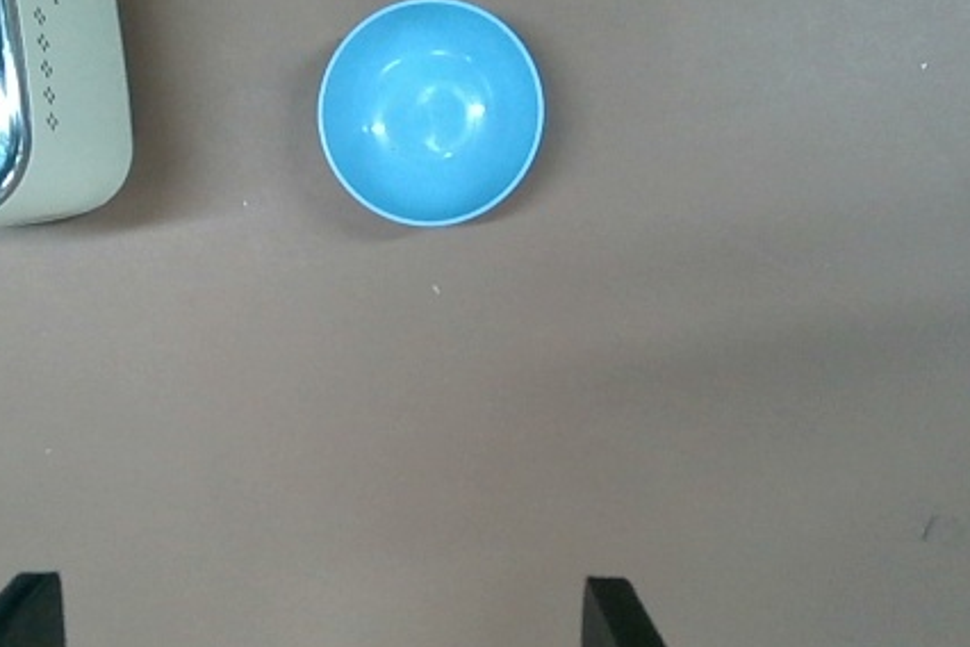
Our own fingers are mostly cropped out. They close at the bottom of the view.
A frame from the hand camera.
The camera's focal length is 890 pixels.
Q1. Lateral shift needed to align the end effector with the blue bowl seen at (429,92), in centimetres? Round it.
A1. 4 cm right

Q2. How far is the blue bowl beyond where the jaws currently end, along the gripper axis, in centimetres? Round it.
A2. roughly 41 cm

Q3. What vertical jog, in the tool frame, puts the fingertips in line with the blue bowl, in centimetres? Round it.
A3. 16 cm up

